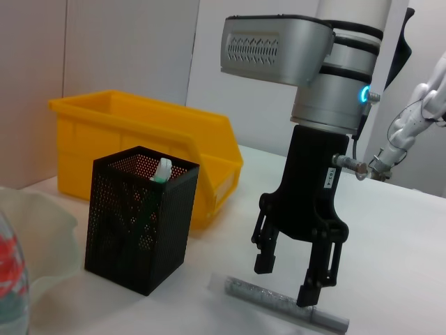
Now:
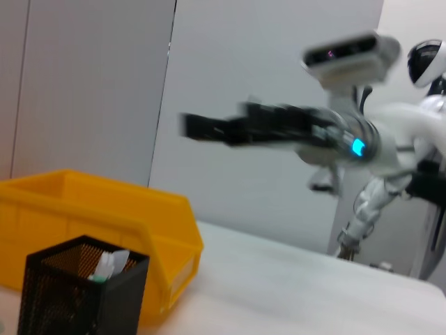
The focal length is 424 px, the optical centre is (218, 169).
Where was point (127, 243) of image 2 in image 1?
[176, 154]
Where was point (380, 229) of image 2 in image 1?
[413, 157]
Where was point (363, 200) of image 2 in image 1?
[397, 127]
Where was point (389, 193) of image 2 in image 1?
[425, 120]
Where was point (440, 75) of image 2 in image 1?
out of view
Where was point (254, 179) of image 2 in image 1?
[290, 101]
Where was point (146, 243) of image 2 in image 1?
[194, 154]
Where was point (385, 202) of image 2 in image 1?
[421, 128]
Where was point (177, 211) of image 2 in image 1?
[218, 129]
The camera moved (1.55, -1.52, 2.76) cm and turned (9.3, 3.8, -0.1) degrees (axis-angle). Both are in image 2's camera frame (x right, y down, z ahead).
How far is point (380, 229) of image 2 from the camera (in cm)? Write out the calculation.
Same point in image 1: (413, 157)
Lens distortion: small
With the camera's turn undone = (413, 157) rotated by (-9.3, -3.8, 0.1) degrees = (381, 226)
Parallax in y = 226 - 229 = -3 px, too small to triangulate
Estimated depth ≈ 251.3 cm
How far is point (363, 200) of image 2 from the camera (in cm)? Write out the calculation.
Same point in image 1: (397, 127)
Lens distortion: small
With the camera's turn undone = (397, 127) rotated by (-9.3, -3.8, 0.1) degrees = (364, 196)
Parallax in y = 196 - 200 = -4 px, too small to triangulate
Estimated depth ≈ 198.6 cm
